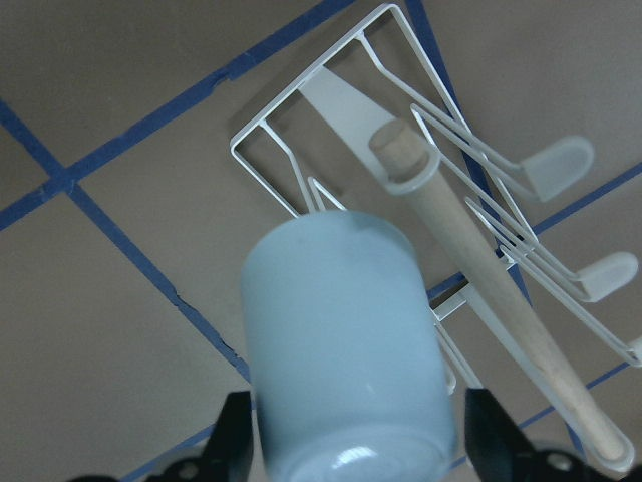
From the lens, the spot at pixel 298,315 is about 5.7in away.
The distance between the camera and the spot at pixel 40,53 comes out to 10.0in.
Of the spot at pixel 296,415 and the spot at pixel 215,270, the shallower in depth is the spot at pixel 296,415.
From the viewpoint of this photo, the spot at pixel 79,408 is 14.5in away.
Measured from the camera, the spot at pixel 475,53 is 12.2in away.
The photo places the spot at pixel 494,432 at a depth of 5.1in.
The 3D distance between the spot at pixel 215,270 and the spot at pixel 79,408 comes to 6.4in.
